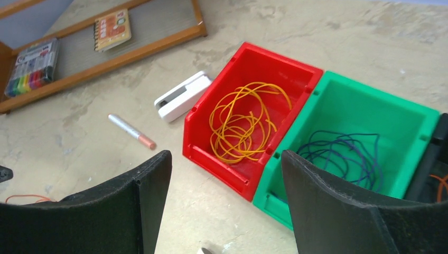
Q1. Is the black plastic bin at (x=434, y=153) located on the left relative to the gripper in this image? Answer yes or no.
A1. no

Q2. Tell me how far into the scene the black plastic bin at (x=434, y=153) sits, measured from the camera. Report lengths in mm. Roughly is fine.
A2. Somewhere near 213 millimetres.

